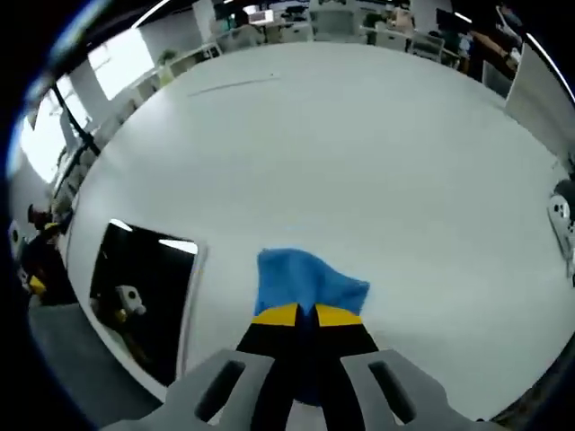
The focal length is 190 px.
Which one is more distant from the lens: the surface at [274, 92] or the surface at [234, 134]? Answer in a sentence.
The surface at [274, 92] is the more distant one.

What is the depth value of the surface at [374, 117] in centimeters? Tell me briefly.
Somewhere near 23cm.

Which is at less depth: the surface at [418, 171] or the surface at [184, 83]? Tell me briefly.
Should be the surface at [418, 171].

